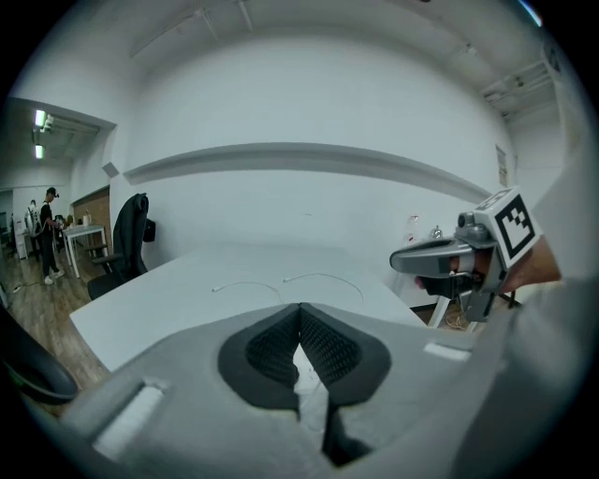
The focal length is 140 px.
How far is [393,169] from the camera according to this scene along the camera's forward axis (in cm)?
98.9

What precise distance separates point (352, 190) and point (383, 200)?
0.923ft

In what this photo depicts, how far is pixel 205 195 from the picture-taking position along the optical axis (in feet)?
3.79

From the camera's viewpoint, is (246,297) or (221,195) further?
(221,195)

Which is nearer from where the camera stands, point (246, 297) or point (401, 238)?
point (246, 297)

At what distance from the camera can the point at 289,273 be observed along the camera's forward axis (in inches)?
23.88

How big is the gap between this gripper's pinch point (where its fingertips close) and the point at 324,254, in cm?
79.2

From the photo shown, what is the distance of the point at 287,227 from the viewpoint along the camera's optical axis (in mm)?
1154

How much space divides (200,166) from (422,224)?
2.14 m

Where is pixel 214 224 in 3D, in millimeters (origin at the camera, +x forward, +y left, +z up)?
(1199, 774, 107)

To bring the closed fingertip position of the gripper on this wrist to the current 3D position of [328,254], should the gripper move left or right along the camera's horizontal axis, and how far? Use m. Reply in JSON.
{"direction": "right", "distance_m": 0.184}

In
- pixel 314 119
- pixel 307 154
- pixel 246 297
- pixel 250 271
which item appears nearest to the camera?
pixel 246 297

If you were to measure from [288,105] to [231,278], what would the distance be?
1.20 m

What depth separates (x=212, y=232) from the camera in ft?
3.98

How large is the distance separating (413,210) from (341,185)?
69.9cm

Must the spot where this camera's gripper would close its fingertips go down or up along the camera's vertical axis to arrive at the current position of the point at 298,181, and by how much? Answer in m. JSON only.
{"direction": "up", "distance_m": 0.489}

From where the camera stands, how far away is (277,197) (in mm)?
1116

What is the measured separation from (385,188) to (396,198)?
0.14 m

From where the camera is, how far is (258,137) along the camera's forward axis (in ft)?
2.90

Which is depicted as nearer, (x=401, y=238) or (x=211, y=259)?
(x=211, y=259)

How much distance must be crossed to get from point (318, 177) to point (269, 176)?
1.317ft

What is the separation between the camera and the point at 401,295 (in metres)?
1.19

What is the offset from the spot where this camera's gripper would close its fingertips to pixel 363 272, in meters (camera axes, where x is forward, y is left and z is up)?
(0.515, -0.305, -0.120)

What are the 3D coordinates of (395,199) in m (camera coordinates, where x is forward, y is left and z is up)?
(1.035, -0.823, 0.312)

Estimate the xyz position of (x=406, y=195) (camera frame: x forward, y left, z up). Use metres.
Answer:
(1.017, -0.938, 0.351)

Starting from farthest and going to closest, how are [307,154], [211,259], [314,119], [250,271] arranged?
[307,154] → [314,119] → [211,259] → [250,271]

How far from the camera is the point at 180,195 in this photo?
3.855 ft
